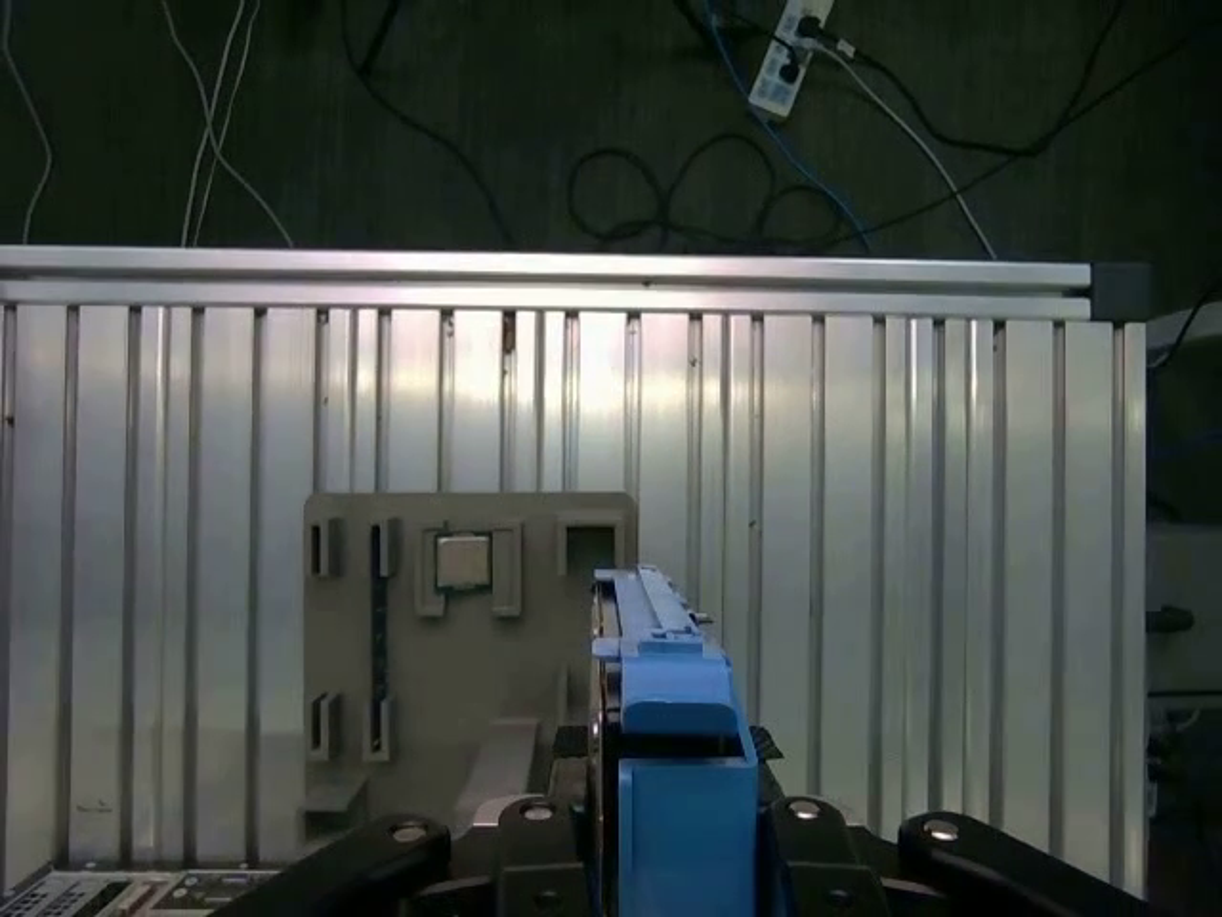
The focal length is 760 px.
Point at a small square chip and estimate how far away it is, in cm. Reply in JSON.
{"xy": [461, 560], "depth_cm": 46.6}
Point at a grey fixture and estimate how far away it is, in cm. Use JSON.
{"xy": [468, 650], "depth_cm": 47.3}
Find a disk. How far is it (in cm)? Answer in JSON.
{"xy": [650, 631], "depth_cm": 15.2}
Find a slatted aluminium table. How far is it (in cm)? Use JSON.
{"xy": [917, 572], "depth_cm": 48.7}
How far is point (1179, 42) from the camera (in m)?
1.36
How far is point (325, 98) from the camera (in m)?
1.32
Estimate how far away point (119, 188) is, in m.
1.33
